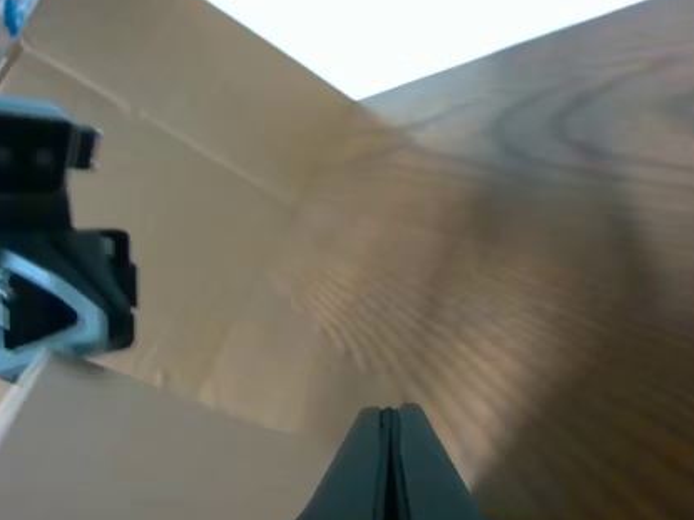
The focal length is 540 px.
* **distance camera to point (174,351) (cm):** 94.0
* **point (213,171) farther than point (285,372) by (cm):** 25.3
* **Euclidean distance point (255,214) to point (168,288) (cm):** 18.6
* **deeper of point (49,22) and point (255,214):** point (255,214)
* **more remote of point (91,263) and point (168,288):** point (168,288)
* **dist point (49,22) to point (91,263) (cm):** 68.0
